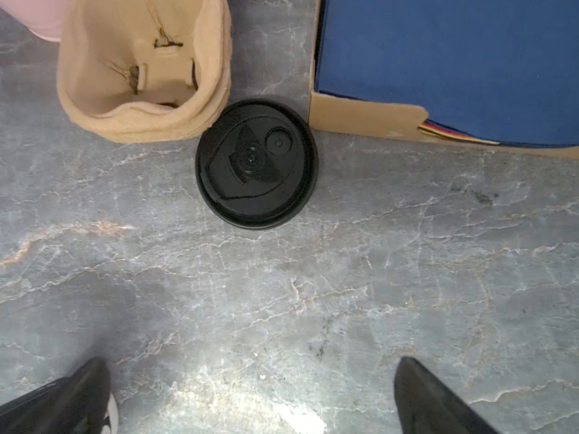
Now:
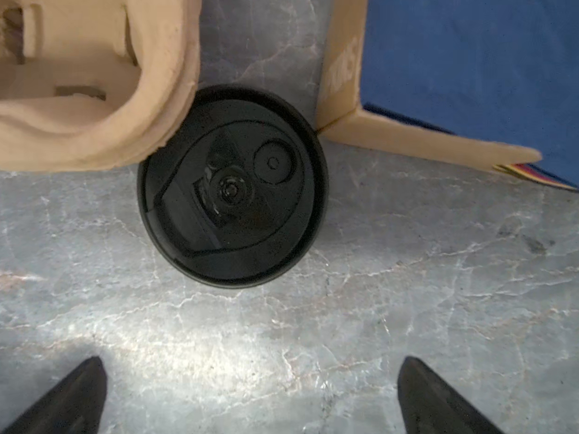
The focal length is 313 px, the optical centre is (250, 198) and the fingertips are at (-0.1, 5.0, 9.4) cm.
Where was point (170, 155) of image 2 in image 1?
[215, 138]
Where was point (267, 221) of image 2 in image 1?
[275, 177]
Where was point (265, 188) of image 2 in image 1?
[273, 157]
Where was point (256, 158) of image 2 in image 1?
[267, 139]
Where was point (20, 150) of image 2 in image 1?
[142, 121]
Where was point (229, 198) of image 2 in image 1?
[250, 163]
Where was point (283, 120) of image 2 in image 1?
[284, 115]
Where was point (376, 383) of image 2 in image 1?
[363, 306]
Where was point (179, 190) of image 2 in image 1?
[220, 161]
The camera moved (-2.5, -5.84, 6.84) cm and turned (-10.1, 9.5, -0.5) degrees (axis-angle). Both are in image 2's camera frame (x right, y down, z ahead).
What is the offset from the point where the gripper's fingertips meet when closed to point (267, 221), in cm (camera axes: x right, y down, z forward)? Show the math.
Match in image 1: (275, 177)
Lens distortion: small
Corrected for the turn = (275, 177) rotated by (10.1, -9.5, 0.5) degrees = (223, 120)
Disparity in y = 120 - 221 = -101 px
Pixels from centre = 120 - 198 = -78 px
Depth = (focal length * move down - pixels from centre * move ahead) / disparity = (313 * (-5.84) - (-78) * 6.84) / (-101) = (-1827.92 - (-533.52)) / (-101) = -1294.4 / (-101) = 12.8 cm
Right of the camera = (x - centre x) * depth / focal length = (267 - 250) * 12.8 / 313 = 0.7 cm
Down from the camera = (y - centre y) * depth / focal length = (221 - 198) * 12.8 / 313 = 0.9 cm
Offset = (right, down, depth) - fingertips = (0.7, 0.9, 12.8) - (-0.1, 5.0, 9.4) = (0.8, -4.1, 3.4) cm
Is that point where the fingertips would close? no
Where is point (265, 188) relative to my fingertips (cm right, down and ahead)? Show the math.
Match in image 1: (273, 157)
Lens distortion: small
Corrected for the turn = (273, 157) rotated by (10.1, -9.5, 0.5) degrees = (221, 99)
Disparity in y = 99 - 188 = -89 px
Pixels from centre = 99 - 198 = -99 px
Depth = (focal length * move down - pixels from centre * move ahead) / disparity = (313 * (-5.84) - (-99) * 6.84) / (-89) = (-1827.92 - (-677.16)) / (-89) = -1150.76 / (-89) = 12.9 cm
Right of the camera = (x - centre x) * depth / focal length = (265 - 250) * 12.9 / 313 = 0.6 cm
Down from the camera = (y - centre y) * depth / focal length = (188 - 198) * 12.9 / 313 = -0.4 cm
Offset = (right, down, depth) - fingertips = (0.6, -0.4, 12.9) - (-0.1, 5.0, 9.4) = (0.7, -5.4, 3.5) cm
Is that point where the fingertips would close? no
